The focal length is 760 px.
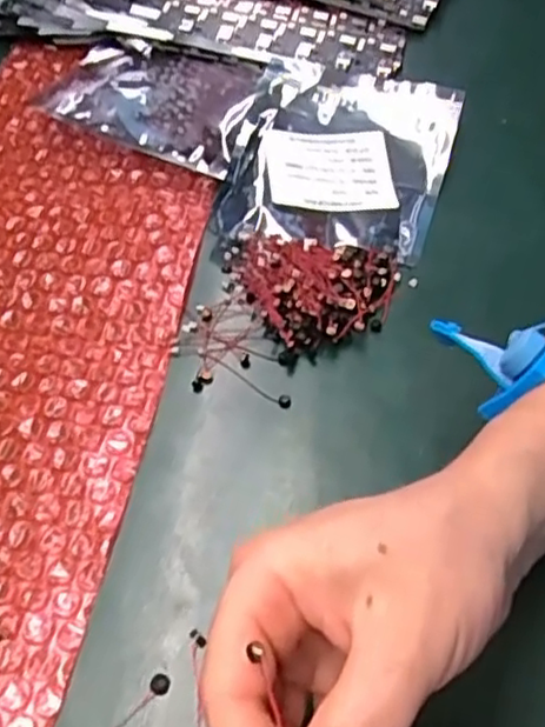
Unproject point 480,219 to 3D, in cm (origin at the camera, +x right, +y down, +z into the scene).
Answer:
(9.6, -6.7, 34.9)

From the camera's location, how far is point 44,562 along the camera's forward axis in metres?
0.268

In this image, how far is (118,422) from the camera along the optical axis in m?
0.297

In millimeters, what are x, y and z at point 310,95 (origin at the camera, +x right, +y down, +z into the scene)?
(19, -135, 383)

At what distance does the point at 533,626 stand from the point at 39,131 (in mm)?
328

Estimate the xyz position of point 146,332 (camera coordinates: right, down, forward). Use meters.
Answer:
(-0.053, -0.013, 0.321)

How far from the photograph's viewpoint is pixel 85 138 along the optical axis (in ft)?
1.279

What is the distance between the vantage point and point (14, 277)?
0.338 metres

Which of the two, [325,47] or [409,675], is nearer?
[409,675]

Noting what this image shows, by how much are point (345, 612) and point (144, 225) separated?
0.751 ft

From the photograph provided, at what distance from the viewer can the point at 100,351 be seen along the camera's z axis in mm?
319

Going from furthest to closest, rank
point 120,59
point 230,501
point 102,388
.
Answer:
1. point 120,59
2. point 102,388
3. point 230,501

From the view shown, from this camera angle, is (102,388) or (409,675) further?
(102,388)

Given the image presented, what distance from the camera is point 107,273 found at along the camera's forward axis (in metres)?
0.337

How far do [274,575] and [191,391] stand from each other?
0.144 meters

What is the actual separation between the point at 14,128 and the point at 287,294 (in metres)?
0.187

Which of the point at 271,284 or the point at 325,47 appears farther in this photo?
the point at 325,47

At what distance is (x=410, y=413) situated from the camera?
0.301 meters

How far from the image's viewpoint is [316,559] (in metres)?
0.175

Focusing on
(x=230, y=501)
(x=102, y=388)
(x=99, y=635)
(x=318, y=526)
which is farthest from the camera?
(x=102, y=388)

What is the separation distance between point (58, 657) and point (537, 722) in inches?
6.13

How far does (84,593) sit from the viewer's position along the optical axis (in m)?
0.262

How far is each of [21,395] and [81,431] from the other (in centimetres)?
3.1
